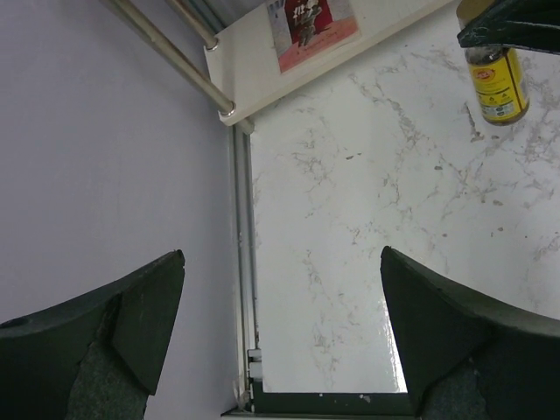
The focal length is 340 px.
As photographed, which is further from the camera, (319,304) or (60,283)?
(319,304)

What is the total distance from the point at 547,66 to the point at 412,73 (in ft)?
0.553

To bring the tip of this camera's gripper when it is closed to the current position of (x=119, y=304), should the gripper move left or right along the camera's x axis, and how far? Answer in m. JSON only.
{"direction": "left", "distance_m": 0.042}

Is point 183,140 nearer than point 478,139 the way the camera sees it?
No

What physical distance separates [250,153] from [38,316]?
0.546 meters

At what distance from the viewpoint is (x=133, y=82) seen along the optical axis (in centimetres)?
47.6

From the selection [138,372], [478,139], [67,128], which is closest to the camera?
[138,372]

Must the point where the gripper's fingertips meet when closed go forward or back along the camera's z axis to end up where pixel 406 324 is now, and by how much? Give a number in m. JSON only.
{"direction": "back", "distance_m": 0.032}

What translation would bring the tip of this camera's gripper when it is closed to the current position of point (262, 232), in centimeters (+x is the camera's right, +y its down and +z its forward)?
(-3.6, 1.6, 41.0)

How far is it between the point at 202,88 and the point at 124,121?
12.2 centimetres

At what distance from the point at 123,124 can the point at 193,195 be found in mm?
153

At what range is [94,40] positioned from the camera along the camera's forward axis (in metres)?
0.426

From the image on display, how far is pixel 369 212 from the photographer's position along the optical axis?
49.5cm

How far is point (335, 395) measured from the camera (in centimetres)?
45.7

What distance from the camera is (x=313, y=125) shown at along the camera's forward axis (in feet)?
1.866

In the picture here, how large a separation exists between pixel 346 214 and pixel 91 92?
0.368 meters

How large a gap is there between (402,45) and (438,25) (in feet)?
0.186

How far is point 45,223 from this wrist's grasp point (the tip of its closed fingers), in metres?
0.289

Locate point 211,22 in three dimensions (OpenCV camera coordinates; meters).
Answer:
(-0.149, -0.383, 0.689)

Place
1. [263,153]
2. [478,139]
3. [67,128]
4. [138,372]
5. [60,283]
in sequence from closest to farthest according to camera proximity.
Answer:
1. [138,372]
2. [60,283]
3. [67,128]
4. [478,139]
5. [263,153]

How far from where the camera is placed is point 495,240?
0.421 metres

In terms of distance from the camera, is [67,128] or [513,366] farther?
[67,128]

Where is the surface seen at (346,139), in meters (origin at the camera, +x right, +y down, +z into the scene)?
(0.097, -0.112, 0.537)

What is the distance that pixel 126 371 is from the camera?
0.094 metres

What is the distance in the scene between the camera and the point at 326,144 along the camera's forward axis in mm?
550

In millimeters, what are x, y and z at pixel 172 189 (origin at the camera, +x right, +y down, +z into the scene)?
(-167, -33, 509)

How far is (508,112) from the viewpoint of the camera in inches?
13.04
